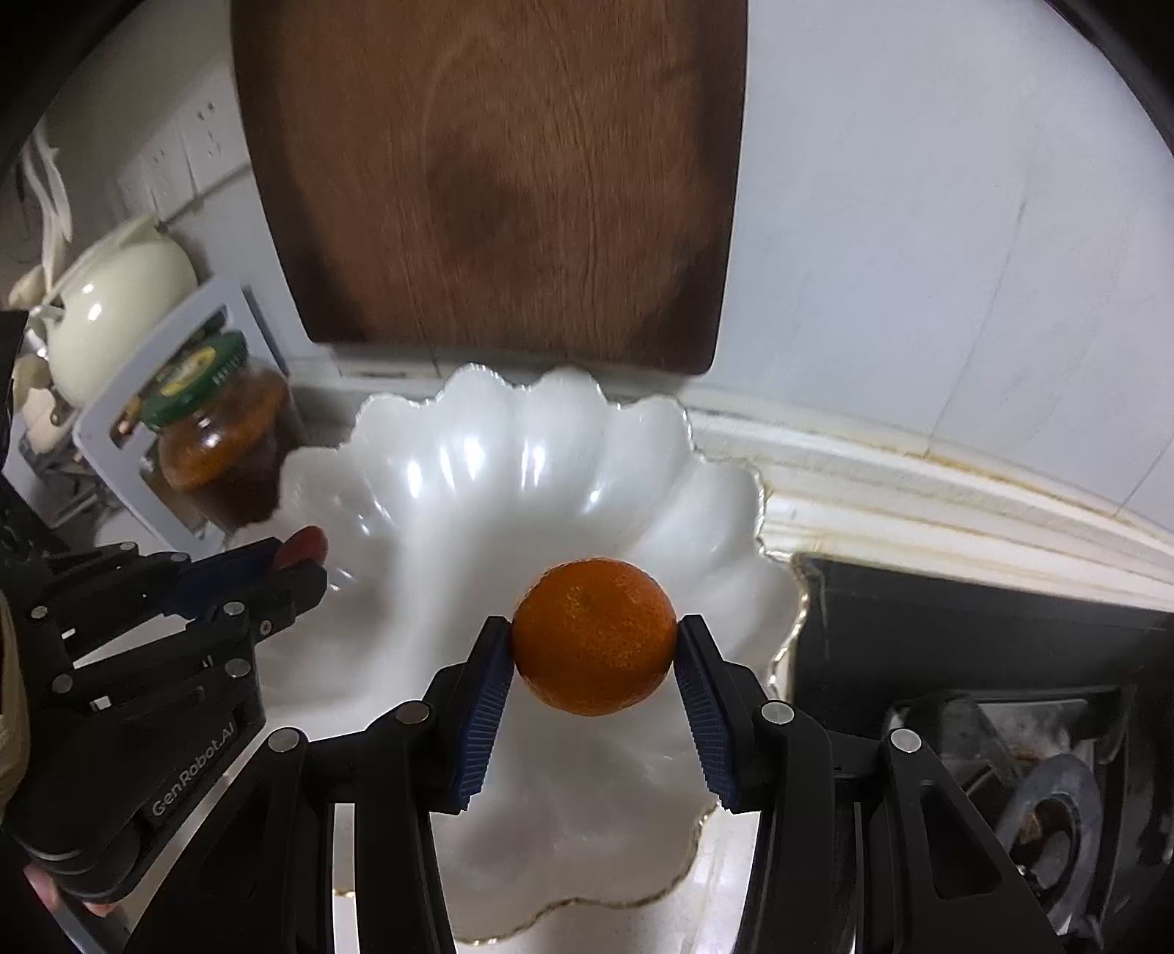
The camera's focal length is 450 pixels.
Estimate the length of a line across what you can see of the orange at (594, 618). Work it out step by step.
Actual size ~ 4.1 cm
Edge pixels: (594, 558), (594, 715)
Size in pixels = 715 - 558 = 157 px
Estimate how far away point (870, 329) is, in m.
0.19
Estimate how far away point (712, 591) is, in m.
0.21
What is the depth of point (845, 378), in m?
0.22
